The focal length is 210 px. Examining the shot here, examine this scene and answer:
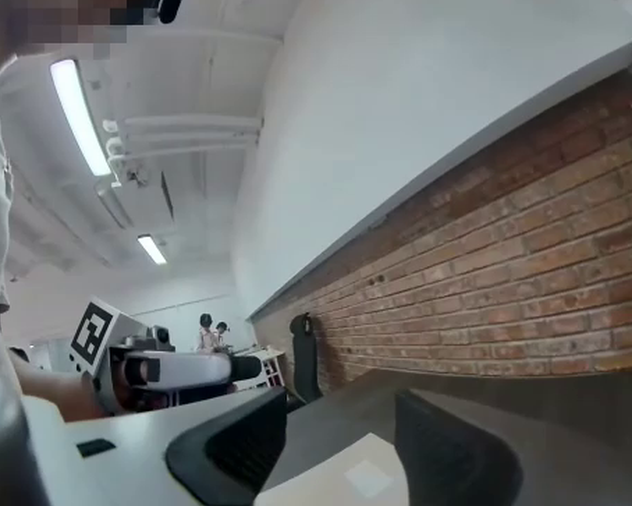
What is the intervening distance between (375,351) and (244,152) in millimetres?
2470

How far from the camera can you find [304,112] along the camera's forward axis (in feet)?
3.584

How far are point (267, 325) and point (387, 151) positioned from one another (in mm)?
2981

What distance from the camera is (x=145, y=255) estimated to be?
151.76 inches

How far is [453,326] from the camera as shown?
601 millimetres

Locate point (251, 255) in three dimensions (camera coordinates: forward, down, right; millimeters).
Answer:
(2671, 25, -828)

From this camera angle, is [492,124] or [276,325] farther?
[276,325]

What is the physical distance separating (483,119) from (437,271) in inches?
18.98

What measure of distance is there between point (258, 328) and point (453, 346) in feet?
12.420

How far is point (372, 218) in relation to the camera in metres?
0.792

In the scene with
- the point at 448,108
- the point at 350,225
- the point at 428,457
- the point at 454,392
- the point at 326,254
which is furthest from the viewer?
the point at 326,254

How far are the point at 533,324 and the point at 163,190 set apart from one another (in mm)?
3126

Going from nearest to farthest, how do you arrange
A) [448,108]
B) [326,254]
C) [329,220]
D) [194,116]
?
[448,108], [329,220], [326,254], [194,116]

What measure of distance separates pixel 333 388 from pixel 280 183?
5.254 ft

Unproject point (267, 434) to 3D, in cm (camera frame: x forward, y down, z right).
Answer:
(6.9, 7.5, -2.3)

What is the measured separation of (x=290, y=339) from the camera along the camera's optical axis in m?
2.205

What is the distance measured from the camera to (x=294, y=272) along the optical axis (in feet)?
4.747

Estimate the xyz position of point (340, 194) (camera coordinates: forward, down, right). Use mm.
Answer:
(889, -250, 101)

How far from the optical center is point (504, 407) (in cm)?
30.5

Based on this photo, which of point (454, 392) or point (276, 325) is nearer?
point (454, 392)

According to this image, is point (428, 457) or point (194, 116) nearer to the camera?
point (428, 457)

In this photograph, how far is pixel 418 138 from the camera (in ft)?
1.740

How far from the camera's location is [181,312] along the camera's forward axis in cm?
411.1
